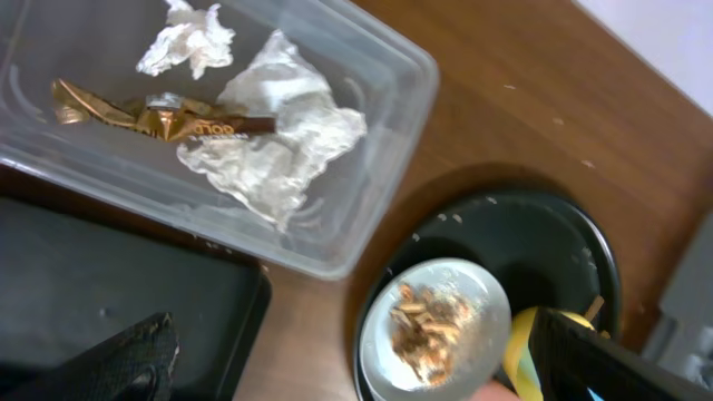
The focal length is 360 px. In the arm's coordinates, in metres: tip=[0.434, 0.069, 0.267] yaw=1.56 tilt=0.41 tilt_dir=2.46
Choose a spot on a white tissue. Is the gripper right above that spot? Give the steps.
White tissue: at (261, 168)
Going straight down, the gripper lands at: (286, 201)
Offset right in the image ≈ -0.022 m
Offset up in the image ≈ 0.030 m
Image right, in the arm's axes = (cos(yaw), sin(yaw)) = (cos(1.56), sin(1.56)) = (0.011, 1.000)
Image up, in the arm's axes = (-sin(yaw), cos(yaw)) = (-1.000, 0.011)
Move = offset right × image right + offset up × image up = -0.022 × (0.011, 1.000) + 0.030 × (-1.000, 0.011) = (-0.030, -0.022) m
Target = tip + move = (0.434, 0.069) + (-0.030, -0.022) = (0.404, 0.047) m
Length of the move = √((-0.030)² + (-0.022)²) = 0.037 m
Lined up (within 0.02 m)? 0.037 ≥ 0.02, so no
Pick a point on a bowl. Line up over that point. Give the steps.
Bowl: at (449, 274)
Going straight down, the gripper lands at: (286, 201)
Offset right in the image ≈ 0.180 m
Offset up in the image ≈ -0.091 m
Image right, in the arm's axes = (cos(yaw), sin(yaw)) = (cos(1.56), sin(1.56)) = (0.011, 1.000)
Image up, in the arm's axes = (-sin(yaw), cos(yaw)) = (-1.000, 0.011)
Move = offset right × image right + offset up × image up = 0.180 × (0.011, 1.000) + (-0.091) × (-1.000, 0.011) = (0.093, 0.179) m
Target = tip + move = (0.434, 0.069) + (0.093, 0.179) = (0.527, 0.248) m
Length of the move = √(0.093² + 0.179²) = 0.202 m
Lined up already (within 0.02 m)? 0.202 ≥ 0.02, so no
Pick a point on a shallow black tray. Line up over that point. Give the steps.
Shallow black tray: at (520, 232)
Going straight down, the gripper lands at: (286, 201)
Offset right in the image ≈ 0.274 m
Offset up in the image ≈ -0.048 m
Image right, in the arm's axes = (cos(yaw), sin(yaw)) = (cos(1.56), sin(1.56)) = (0.011, 1.000)
Image up, in the arm's axes = (-sin(yaw), cos(yaw)) = (-1.000, 0.011)
Move = offset right × image right + offset up × image up = 0.274 × (0.011, 1.000) + (-0.048) × (-1.000, 0.011) = (0.051, 0.273) m
Target = tip + move = (0.434, 0.069) + (0.051, 0.273) = (0.485, 0.342) m
Length of the move = √(0.051² + 0.273²) = 0.278 m
Lined up already (within 0.02 m)? 0.278 ≥ 0.02, so no
